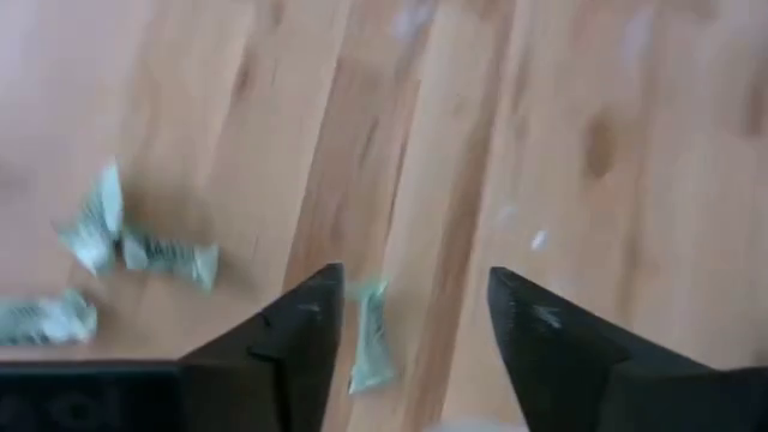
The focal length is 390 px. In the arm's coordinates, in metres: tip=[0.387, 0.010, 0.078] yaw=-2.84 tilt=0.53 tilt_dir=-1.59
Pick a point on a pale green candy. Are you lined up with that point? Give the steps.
Pale green candy: pixel (375, 373)
Going straight down, the gripper lands at: (378, 284)
Offset right in the picture ≈ -0.001 m
Offset up in the picture ≈ -0.041 m
Picture right, in the arm's axes = (cos(yaw), sin(yaw)) = (cos(-2.84), sin(-2.84)) = (-0.955, -0.297)
Picture up, in the arm's axes = (-sin(yaw), cos(yaw)) = (0.297, -0.955)
Move = offset right · picture right + offset up · picture up = -0.001 · (-0.955, -0.297) + (-0.041) · (0.297, -0.955) = (-0.011, 0.039) m
New position = tip + move = (0.387, 0.010) + (-0.011, 0.039) = (0.376, 0.049) m
Length of the move = √((-0.011)² + 0.039²) = 0.041 m
Lined up (within 0.02 m)? 0.041 ≥ 0.02, so no
